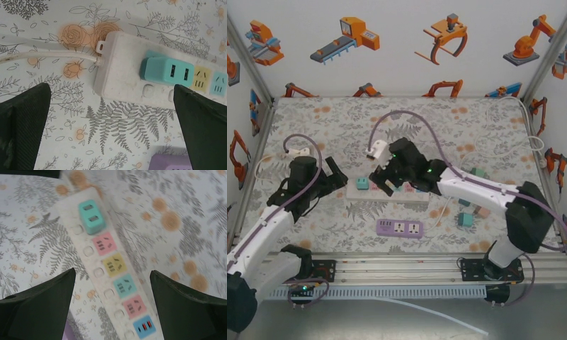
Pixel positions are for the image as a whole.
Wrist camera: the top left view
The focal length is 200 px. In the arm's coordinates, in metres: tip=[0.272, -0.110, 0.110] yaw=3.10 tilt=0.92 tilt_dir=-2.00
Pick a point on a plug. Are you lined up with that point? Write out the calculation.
Plug: pixel (165, 73)
Spot straight below the gripper: (74, 75)
Gap right in the image ≈ 0.071 m
Gap up in the image ≈ 0.006 m
Image right, in the arm's axes = (cos(yaw), sin(yaw)) = (cos(3.10), sin(3.10)) = (-0.999, 0.042)
Image up, in the arm's axes = (-sin(yaw), cos(yaw)) = (-0.042, -0.999)
Move = gap right · image right + gap up · image up = 0.071 · (-0.999, 0.042) + 0.006 · (-0.042, -0.999) = (-0.071, -0.003) m
New position = tip + move = (0.272, -0.110) + (-0.071, -0.003) = (0.201, -0.113) m
Length of the move = √((-0.071)² + (-0.003)²) = 0.071 m
Lined up (within 0.02 m)? 0.071 ≥ 0.02, so no
